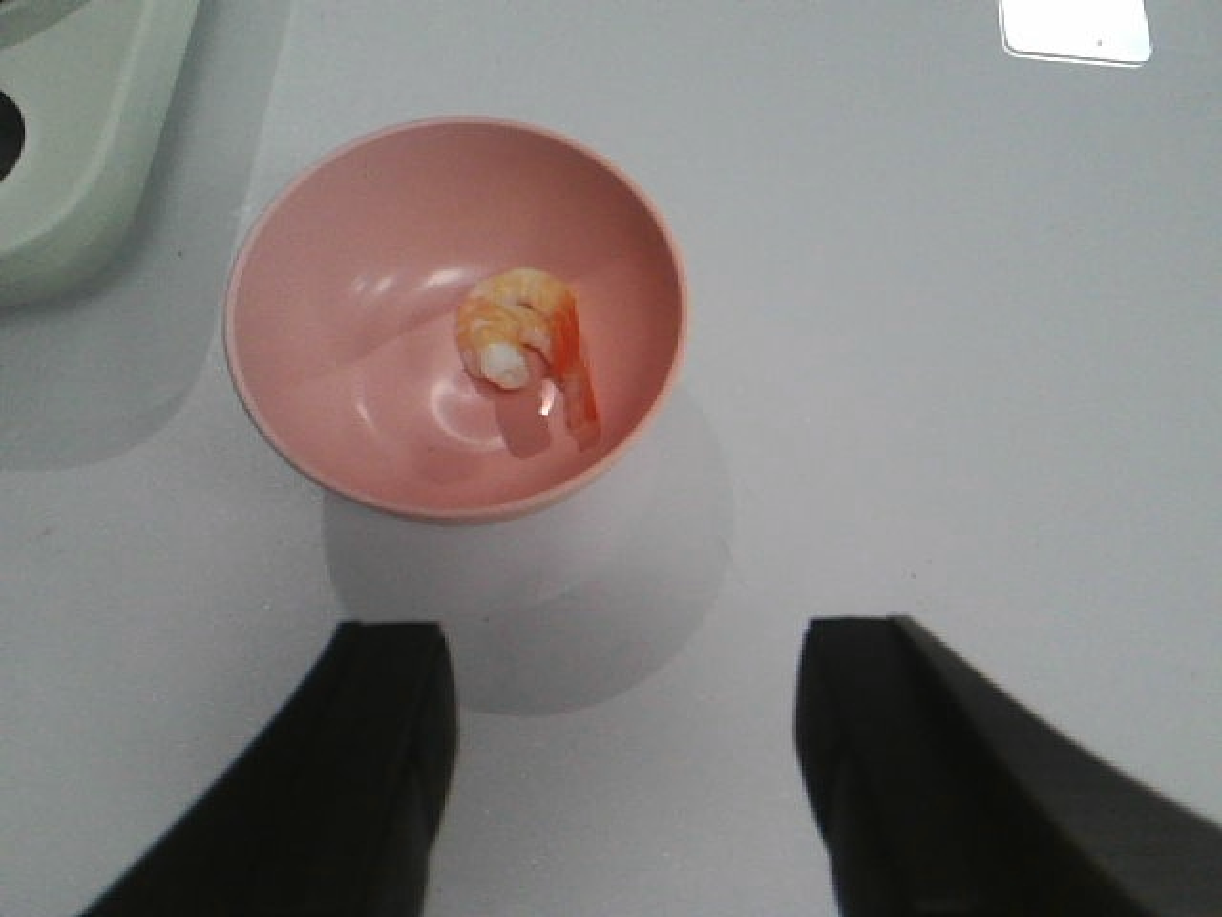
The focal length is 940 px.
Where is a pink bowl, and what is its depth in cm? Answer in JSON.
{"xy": [358, 266], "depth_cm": 31.2}
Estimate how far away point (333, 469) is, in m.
0.273
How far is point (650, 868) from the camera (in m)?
0.277
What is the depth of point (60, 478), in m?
0.313
